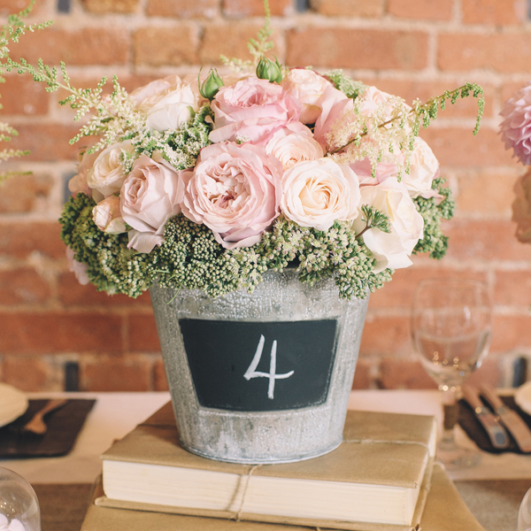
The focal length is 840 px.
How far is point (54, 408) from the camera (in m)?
0.835
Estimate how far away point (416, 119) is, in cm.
55.2
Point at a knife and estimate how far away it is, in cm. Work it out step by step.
Pixel: (486, 418)
Edge pixels: (464, 385), (505, 447)
Apparent size = sqrt((505 - 464)^2 + (447 - 385)^2) = 74 px
Physical size ≈ 7.2 cm
Depth = focal length * physical size / apparent size = 840 * 7.2 / 74 = 81.7 cm
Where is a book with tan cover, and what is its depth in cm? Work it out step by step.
Pixel: (280, 489)
Edge pixels: (103, 479), (429, 473)
Apparent size = sqrt((429 - 103)^2 + (479 - 473)^2) = 326 px
Physical size ≈ 23.6 cm
Depth = focal length * physical size / apparent size = 840 * 23.6 / 326 = 60.8 cm
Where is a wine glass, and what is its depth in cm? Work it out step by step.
Pixel: (450, 347)
Edge pixels: (450, 280), (454, 467)
Apparent size = sqrt((454 - 450)^2 + (467 - 280)^2) = 187 px
Physical size ≈ 17.4 cm
Depth = focal length * physical size / apparent size = 840 * 17.4 / 187 = 78.2 cm
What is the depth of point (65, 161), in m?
1.022
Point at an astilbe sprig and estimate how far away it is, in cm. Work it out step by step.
Pixel: (392, 127)
Edge pixels: (330, 150), (482, 94)
Apparent size = sqrt((482 - 330)^2 + (150 - 94)^2) = 162 px
Physical size ≈ 10.8 cm
Depth = focal length * physical size / apparent size = 840 * 10.8 / 162 = 56.0 cm
